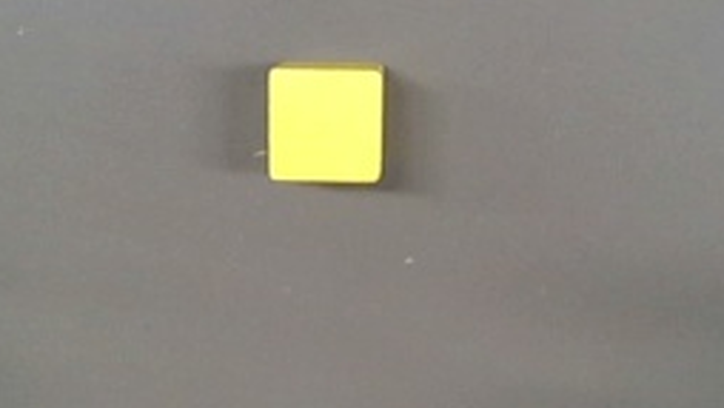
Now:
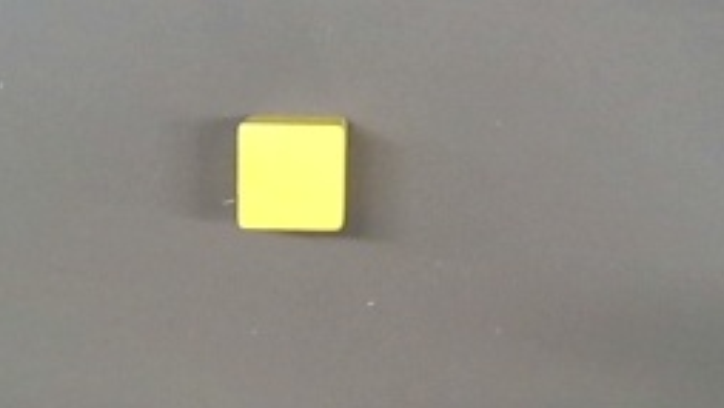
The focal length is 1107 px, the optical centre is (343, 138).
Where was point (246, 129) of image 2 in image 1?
[278, 76]
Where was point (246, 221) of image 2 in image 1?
[278, 173]
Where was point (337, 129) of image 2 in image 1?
[374, 75]
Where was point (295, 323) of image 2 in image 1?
[330, 281]
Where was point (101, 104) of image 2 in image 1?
[126, 50]
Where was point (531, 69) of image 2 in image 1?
[581, 12]
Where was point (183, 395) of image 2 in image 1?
[214, 355]
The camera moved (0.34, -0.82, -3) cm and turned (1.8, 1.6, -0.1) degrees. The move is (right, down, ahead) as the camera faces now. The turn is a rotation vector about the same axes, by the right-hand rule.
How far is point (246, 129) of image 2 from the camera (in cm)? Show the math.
Match in image 1: (278, 76)
Lens distortion: small
Without the rotation = (278, 76) rotated by (-1.8, -1.6, 0.1) degrees = (247, 111)
Shift in y = 111 - 129 = -18 px
Pixels from centre = 111 - 138 = -27 px
Depth = (focal length * move down - pixels from centre * move ahead) / shift = (1107 * (-0.82) - (-27) * (-3)) / (-18) = (-907.74 - 81) / (-18) = -988.74 / (-18) = 54.9 cm
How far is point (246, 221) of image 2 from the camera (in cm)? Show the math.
Match in image 1: (278, 173)
Lens distortion: small
Without the rotation = (278, 173) rotated by (-1.8, -1.6, 0.1) degrees = (247, 208)
Shift in y = 208 - 221 = -13 px
Pixels from centre = 208 - 138 = 70 px
Depth = (focal length * move down - pixels from centre * move ahead) / shift = (1107 * (-0.82) - 70 * (-3)) / (-13) = (-907.74 - (-210)) / (-13) = -697.74 / (-13) = 53.7 cm
